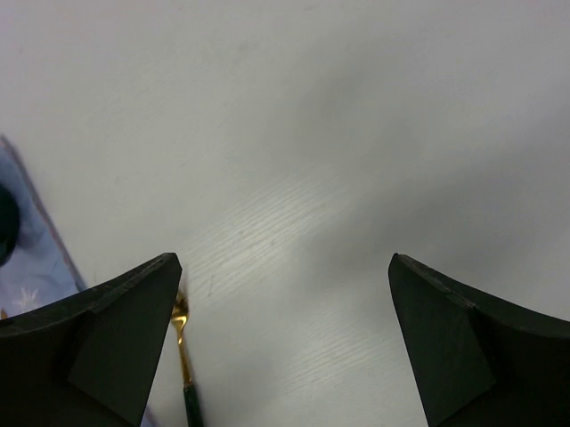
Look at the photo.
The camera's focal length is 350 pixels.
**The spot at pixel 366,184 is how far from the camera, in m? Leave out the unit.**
0.286

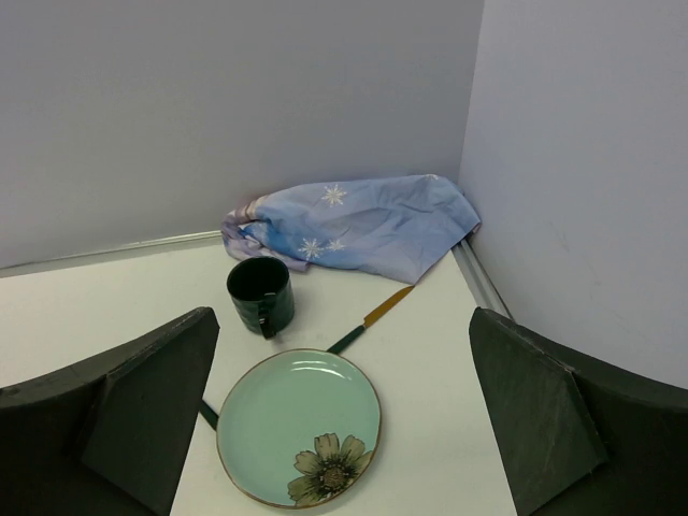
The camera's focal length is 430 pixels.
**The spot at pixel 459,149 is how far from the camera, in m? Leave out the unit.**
0.754

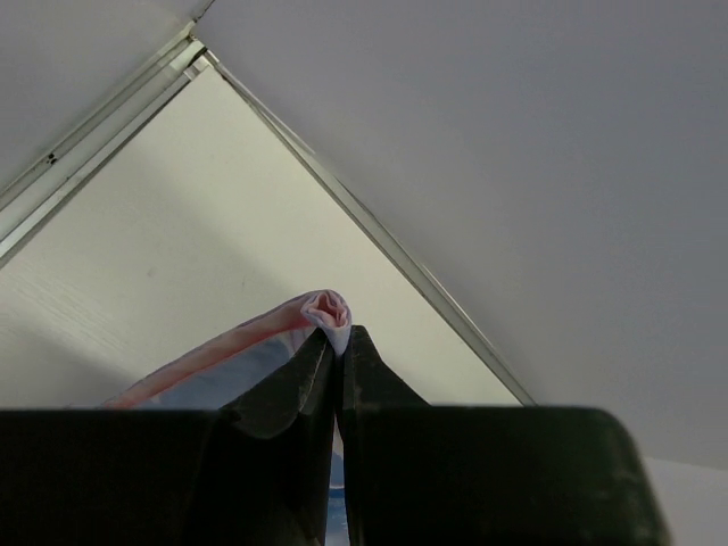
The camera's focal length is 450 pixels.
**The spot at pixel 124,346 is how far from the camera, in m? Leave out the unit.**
0.443

